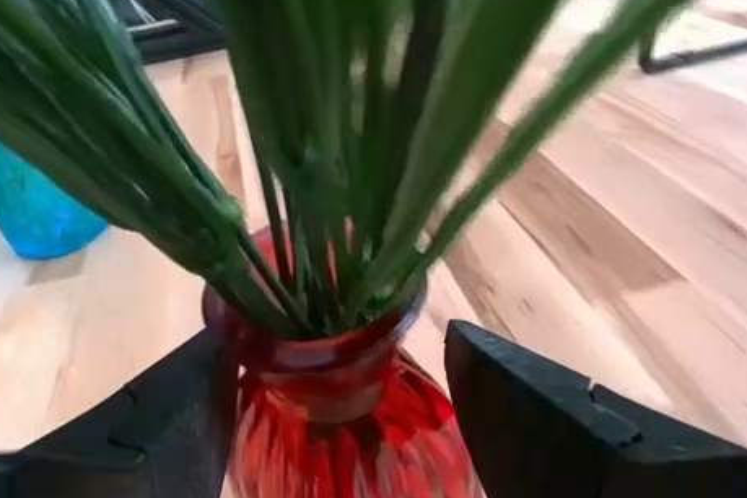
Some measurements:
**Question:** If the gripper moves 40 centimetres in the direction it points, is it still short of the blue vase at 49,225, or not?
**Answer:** no

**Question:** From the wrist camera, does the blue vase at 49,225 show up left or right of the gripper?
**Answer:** left

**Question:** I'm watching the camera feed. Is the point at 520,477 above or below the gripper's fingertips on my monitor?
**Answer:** below

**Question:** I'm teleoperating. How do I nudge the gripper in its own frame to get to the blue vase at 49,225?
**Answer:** 15.1 centimetres left / 3.5 centimetres down / 18.4 centimetres forward

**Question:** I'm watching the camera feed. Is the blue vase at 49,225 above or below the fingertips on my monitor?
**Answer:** above

